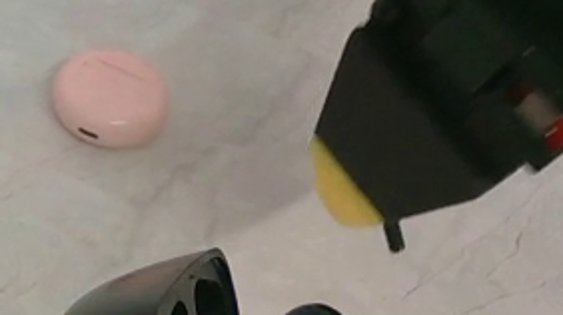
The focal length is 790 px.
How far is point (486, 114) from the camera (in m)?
0.205
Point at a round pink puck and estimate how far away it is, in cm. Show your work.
Position in the image: (110, 94)
Endpoints: (52, 99), (168, 99)
Size in the image = 168 - 52 = 116 px
Actual size ≈ 4.8 cm
Depth = focal length · actual size / size in the image = 790 · 4.8 / 116 = 32.7 cm
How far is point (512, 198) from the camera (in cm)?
41.9
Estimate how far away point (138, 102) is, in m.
0.336
